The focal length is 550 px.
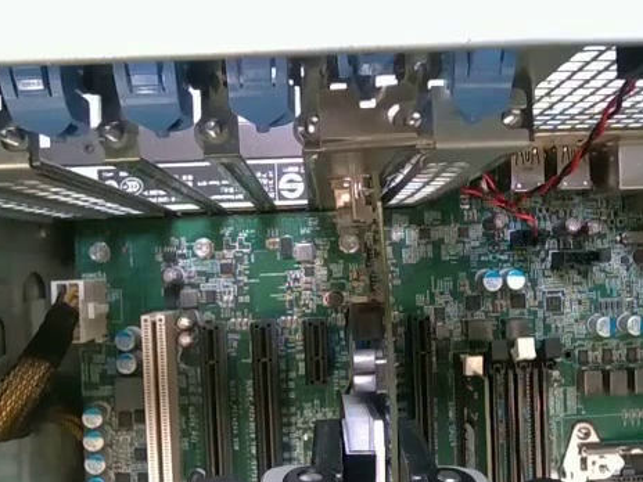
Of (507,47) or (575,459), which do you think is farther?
(575,459)

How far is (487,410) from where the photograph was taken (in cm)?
21.6

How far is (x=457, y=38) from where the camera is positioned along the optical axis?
71 millimetres

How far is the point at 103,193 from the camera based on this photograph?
157mm

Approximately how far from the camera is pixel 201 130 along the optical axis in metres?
0.11

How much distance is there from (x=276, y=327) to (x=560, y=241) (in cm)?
12.0

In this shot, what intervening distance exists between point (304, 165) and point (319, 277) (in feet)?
0.31

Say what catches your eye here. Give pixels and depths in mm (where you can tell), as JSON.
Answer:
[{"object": "motherboard", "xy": [534, 276], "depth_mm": 221}, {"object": "gpu", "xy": [365, 348]}]

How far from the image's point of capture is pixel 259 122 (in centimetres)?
10.5

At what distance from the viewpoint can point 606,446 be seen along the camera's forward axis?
0.706 feet

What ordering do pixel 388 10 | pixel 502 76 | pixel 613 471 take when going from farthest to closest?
pixel 613 471 > pixel 502 76 > pixel 388 10

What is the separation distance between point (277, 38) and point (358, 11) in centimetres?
1.1

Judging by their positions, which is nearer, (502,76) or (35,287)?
(502,76)

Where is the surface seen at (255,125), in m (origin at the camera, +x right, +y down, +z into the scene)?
(-0.013, -0.022, 0.107)

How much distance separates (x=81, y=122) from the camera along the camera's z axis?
0.10m

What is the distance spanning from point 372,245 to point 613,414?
0.398ft

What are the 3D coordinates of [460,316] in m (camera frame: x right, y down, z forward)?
(0.056, 0.031, 0.220)

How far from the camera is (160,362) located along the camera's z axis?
0.677 ft
